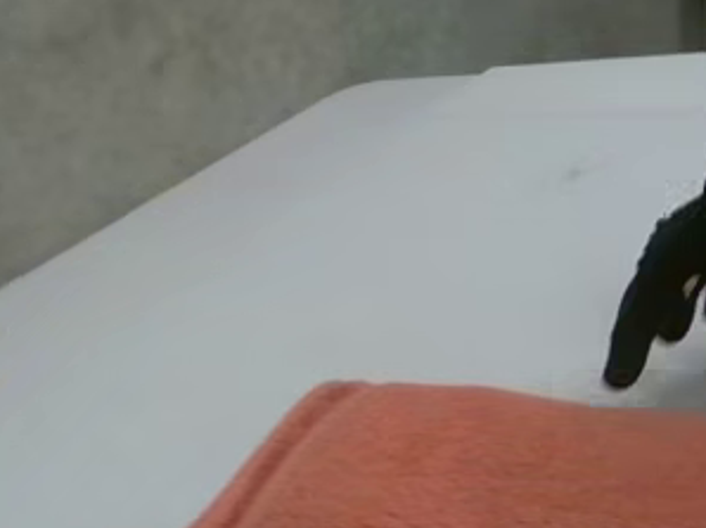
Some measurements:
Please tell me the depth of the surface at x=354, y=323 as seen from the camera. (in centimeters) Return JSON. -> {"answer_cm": 50.2}
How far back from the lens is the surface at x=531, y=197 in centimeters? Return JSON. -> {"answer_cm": 58.6}
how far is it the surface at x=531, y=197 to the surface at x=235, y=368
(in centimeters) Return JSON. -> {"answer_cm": 21.9}
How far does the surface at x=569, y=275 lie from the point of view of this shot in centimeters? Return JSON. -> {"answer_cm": 48.4}
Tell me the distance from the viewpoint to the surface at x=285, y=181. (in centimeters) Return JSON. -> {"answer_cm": 76.0}
